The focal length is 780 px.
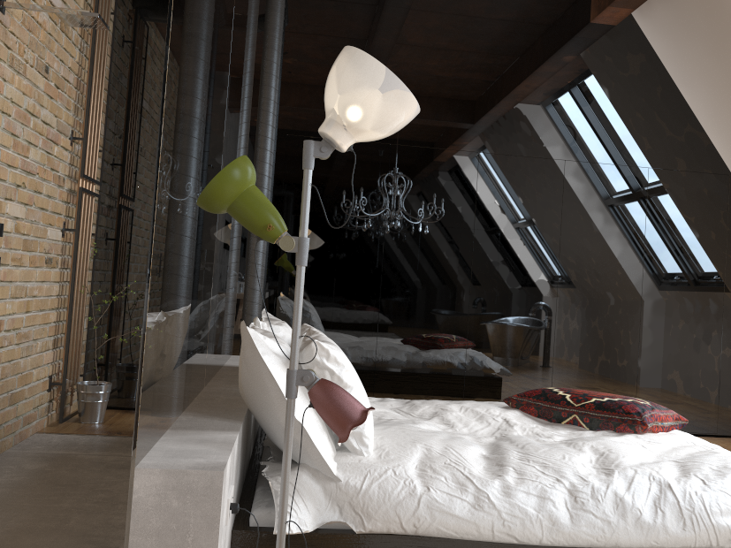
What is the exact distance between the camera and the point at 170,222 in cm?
211

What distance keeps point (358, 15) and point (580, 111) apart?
180 centimetres

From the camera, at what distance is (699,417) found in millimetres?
5876

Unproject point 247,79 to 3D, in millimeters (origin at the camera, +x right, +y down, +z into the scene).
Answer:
(-645, -1067, 4315)

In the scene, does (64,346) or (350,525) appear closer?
(350,525)

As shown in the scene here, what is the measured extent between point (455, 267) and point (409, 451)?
3192 millimetres

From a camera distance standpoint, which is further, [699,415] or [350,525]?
[699,415]

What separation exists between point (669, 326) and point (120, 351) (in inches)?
158

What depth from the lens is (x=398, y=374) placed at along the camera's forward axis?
5.68 m

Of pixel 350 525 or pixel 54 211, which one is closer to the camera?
pixel 350 525

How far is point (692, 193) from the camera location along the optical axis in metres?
5.89

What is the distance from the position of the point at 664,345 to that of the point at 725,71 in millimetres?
2035

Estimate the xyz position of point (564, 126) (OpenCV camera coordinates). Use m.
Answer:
(1.49, -1.11, 5.80)

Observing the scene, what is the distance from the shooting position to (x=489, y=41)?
18.9 feet

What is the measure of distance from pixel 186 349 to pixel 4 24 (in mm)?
1989

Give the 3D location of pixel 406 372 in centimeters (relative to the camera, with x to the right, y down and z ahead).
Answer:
(30, 71, 568)

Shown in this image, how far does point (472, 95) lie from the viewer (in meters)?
5.75

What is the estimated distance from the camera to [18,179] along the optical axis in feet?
12.9

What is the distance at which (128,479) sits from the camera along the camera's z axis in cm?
368

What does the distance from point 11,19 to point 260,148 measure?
76.3 inches

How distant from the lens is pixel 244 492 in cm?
282

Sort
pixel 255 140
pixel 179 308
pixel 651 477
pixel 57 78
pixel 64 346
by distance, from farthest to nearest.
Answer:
1. pixel 255 140
2. pixel 64 346
3. pixel 57 78
4. pixel 651 477
5. pixel 179 308

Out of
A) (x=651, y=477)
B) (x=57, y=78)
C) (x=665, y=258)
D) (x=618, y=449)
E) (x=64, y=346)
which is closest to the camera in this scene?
(x=651, y=477)
